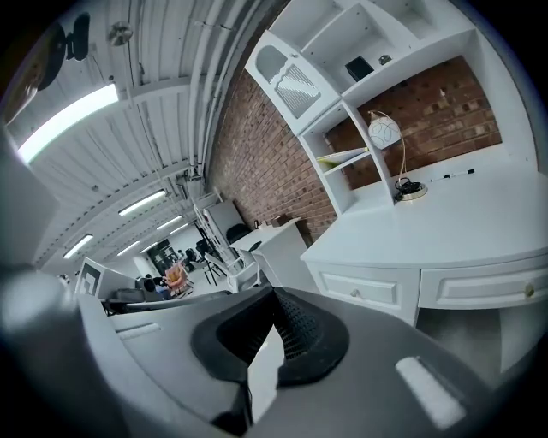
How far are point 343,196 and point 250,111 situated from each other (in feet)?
4.152

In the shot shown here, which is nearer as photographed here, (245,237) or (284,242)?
(284,242)

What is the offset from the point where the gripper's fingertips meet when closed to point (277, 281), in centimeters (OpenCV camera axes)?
(4.7, 55.4, 112.2)

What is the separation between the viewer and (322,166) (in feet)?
2.112

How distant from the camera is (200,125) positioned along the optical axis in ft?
4.849

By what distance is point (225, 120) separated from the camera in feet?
4.812

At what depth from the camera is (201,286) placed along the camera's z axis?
301.5 cm

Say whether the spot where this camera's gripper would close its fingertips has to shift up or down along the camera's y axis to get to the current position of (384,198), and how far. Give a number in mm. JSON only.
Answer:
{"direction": "up", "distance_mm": 165}

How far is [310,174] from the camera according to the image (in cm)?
104.1

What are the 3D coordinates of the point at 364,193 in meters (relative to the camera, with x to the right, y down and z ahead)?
(0.565, -0.173, 0.704)

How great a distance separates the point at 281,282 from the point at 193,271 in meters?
4.247

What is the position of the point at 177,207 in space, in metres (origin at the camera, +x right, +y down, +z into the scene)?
(-3.472, -0.505, 4.043)

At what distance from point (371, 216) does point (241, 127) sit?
1601 mm

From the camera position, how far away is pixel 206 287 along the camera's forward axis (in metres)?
2.846

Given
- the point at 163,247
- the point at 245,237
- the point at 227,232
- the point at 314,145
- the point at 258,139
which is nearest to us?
the point at 314,145

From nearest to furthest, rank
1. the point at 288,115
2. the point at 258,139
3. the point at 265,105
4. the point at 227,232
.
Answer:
the point at 288,115 < the point at 265,105 < the point at 258,139 < the point at 227,232

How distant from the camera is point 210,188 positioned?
350.0cm

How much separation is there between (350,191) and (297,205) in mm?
618

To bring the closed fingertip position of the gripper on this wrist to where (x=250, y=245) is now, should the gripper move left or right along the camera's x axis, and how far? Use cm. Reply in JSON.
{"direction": "left", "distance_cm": 23.8}

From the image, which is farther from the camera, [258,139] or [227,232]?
[227,232]

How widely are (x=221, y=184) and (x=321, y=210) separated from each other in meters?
2.317

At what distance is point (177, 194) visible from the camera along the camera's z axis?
3688 millimetres

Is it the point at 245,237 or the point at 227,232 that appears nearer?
the point at 245,237

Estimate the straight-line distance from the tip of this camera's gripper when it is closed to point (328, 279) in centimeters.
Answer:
43.1

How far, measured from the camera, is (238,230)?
7.878 ft

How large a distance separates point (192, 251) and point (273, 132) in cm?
479.6

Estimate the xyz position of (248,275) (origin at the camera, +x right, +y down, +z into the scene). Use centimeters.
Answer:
(-27.6, 59.3, 135.5)
